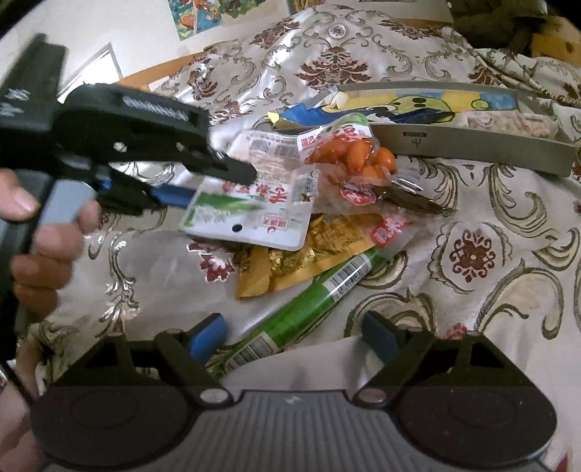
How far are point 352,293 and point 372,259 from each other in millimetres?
28

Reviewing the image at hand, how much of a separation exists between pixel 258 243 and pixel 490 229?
176mm

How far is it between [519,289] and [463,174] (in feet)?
0.461

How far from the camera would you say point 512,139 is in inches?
6.91

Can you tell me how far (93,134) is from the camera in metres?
0.098

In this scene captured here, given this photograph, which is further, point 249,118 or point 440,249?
point 249,118

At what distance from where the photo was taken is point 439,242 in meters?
0.173

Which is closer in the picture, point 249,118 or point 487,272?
point 487,272

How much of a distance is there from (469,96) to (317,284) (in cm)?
44.2

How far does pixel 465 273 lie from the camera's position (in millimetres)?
155

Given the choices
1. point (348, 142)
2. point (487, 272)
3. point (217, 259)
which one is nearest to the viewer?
point (487, 272)

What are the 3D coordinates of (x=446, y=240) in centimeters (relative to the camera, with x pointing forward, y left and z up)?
(17.2, -10.9, 0.9)

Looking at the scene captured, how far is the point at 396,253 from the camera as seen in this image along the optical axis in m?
0.175

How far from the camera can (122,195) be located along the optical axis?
16.5 cm

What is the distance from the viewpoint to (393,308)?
0.153m

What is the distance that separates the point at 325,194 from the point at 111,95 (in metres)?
0.147

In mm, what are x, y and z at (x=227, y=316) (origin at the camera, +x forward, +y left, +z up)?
(170, 44, -42)

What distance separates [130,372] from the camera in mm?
57

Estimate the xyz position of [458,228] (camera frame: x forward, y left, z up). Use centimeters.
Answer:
(17.4, -12.3, 1.8)

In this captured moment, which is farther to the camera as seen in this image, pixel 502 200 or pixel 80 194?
pixel 502 200

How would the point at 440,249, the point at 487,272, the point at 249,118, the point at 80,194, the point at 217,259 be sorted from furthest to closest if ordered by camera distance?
the point at 249,118 > the point at 217,259 > the point at 440,249 > the point at 487,272 > the point at 80,194

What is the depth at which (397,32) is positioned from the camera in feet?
1.599

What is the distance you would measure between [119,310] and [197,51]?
136.1 cm
